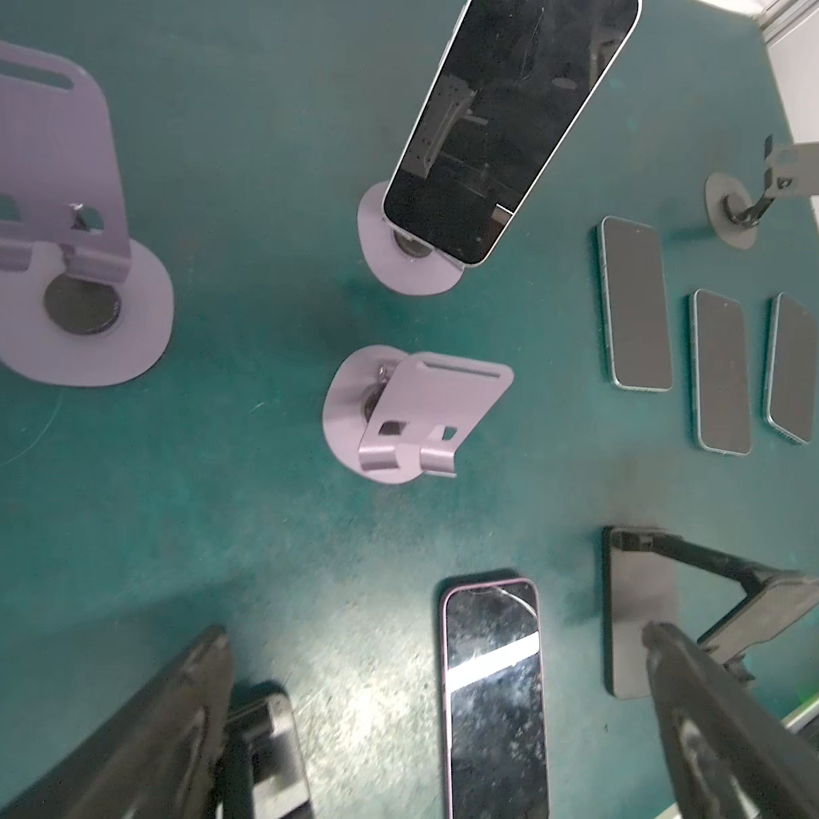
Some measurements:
Input: alignment move for the pink-edged phone at column 497, row 783? (Unit: cm) Digits only. Use signs: + is right and down.
Output: [4, 25]
Input: How far ahead of the fingertips is the pink-edged phone at column 497, row 783, measured along the gripper's pointing direction? (Unit: cm) Digits only.
Output: 9
